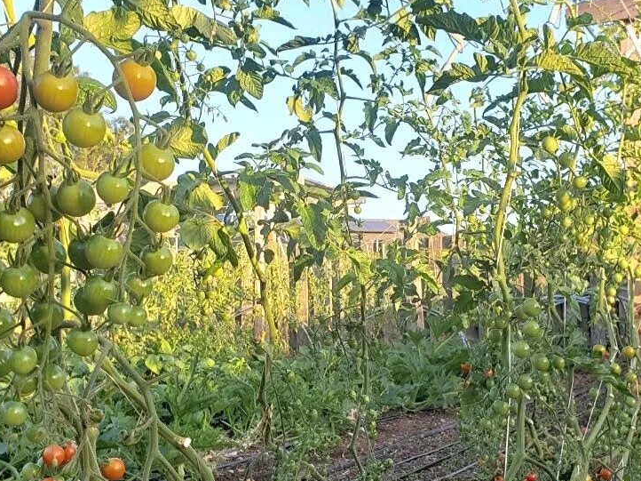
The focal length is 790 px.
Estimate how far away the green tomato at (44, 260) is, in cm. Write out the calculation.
Edge pixels: (30, 257), (66, 257)
True span ≈ 3.4 cm
Span in pixels = 66 - 30 = 36 px
Depth = focal length * true span / span in pixels = 790 * 3.4 / 36 = 74.6 cm
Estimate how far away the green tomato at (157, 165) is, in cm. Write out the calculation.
Edge pixels: (152, 143), (152, 181)
True span ≈ 3.6 cm
Span in pixels = 181 - 143 = 38 px
Depth = focal length * true span / span in pixels = 790 * 3.6 / 38 = 74.8 cm
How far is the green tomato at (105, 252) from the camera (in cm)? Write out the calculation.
Edge pixels: (84, 252), (122, 252)
True span ≈ 3.5 cm
Span in pixels = 122 - 84 = 38 px
Depth = focal length * true span / span in pixels = 790 * 3.5 / 38 = 72.8 cm
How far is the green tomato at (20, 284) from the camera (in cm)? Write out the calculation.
Edge pixels: (0, 282), (41, 282)
True span ≈ 3.5 cm
Span in pixels = 41 - 0 = 41 px
Depth = focal length * true span / span in pixels = 790 * 3.5 / 41 = 67.4 cm
